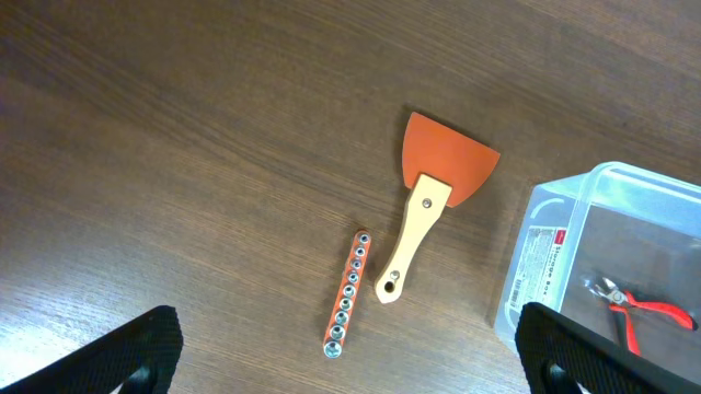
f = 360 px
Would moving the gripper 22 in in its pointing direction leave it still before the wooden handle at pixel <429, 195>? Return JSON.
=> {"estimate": false}
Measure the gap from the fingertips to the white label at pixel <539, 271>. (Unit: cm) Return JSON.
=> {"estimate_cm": 26.4}
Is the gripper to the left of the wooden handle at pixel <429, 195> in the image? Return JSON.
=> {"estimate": true}
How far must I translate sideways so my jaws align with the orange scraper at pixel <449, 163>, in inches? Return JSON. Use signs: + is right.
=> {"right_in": 3.8}
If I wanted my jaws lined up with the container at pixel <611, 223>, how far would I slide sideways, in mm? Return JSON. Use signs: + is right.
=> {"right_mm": 276}
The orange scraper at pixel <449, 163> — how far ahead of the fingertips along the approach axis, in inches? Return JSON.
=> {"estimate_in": 10.2}
